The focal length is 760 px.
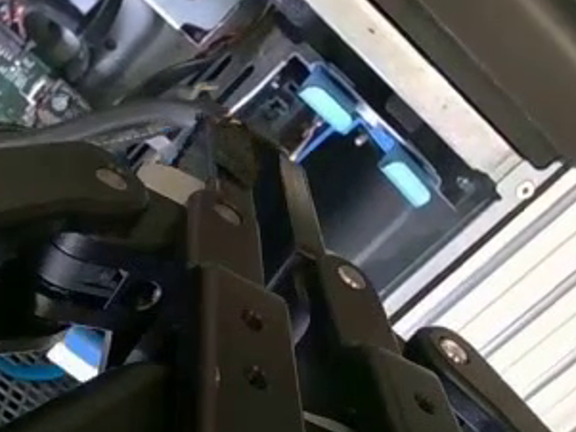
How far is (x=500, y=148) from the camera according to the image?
0.675ft

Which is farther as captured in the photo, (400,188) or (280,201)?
(400,188)

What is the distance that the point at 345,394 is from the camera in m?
0.098

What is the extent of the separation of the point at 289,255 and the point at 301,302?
12 millimetres

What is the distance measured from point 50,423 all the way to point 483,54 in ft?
0.506

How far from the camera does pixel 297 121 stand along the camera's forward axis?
0.218m

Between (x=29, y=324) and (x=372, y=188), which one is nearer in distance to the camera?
(x=29, y=324)

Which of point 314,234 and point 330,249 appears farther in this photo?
point 330,249

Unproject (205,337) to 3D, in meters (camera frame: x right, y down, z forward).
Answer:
(-0.009, 0.013, 0.084)

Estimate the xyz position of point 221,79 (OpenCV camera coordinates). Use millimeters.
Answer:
(-22, -45, 248)

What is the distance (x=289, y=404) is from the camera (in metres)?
0.082

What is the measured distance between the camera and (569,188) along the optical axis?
0.395 meters

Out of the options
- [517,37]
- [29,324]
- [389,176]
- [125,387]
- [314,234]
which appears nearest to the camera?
[125,387]

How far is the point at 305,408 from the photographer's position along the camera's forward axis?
10.5 centimetres

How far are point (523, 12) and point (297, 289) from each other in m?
0.109

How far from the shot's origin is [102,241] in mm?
102

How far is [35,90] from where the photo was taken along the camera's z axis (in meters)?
0.329

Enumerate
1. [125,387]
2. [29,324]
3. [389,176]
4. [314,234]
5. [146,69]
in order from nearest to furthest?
[125,387] < [29,324] < [314,234] < [389,176] < [146,69]

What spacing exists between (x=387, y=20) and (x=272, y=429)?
5.31 inches

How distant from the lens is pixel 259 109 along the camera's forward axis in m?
0.215

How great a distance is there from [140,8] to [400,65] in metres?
0.179

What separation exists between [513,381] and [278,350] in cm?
37.7

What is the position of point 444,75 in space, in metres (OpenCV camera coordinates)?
(0.039, -0.036, 0.196)
